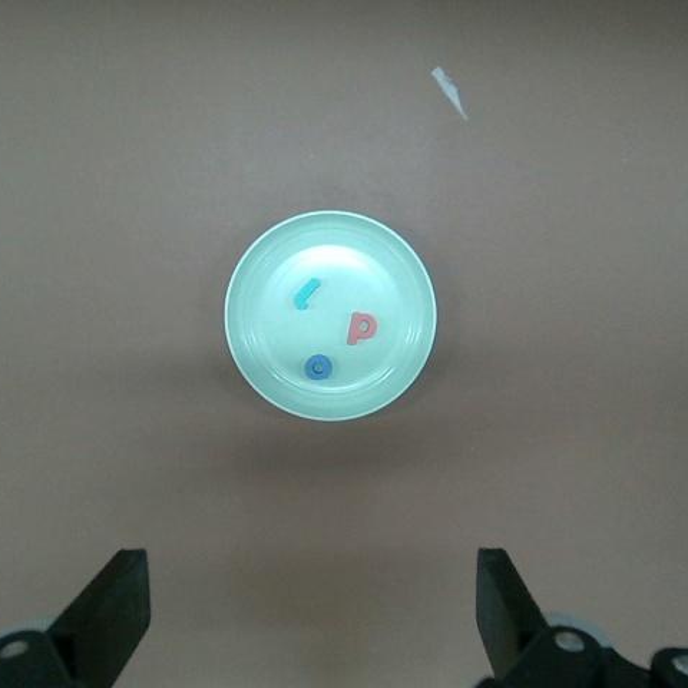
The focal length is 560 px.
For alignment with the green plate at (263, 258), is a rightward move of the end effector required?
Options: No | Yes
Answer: No
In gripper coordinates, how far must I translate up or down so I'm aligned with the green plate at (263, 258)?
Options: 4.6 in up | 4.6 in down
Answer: 4.6 in up
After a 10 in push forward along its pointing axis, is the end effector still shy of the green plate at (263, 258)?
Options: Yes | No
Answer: Yes
